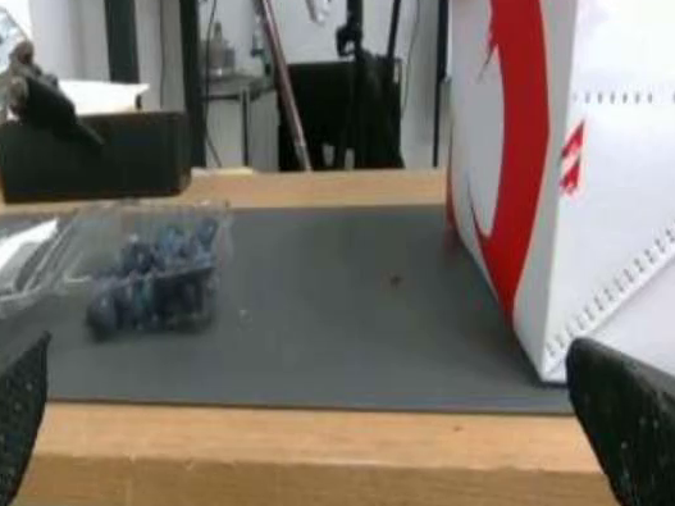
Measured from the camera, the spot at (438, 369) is 311 mm away.
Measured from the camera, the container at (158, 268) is 347 mm away.
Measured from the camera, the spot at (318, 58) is 2888 mm away.
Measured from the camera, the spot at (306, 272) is 461 mm away.
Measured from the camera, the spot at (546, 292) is 286 mm away.
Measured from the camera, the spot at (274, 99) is 2735 mm away.
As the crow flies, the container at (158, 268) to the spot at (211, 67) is 1708 mm.
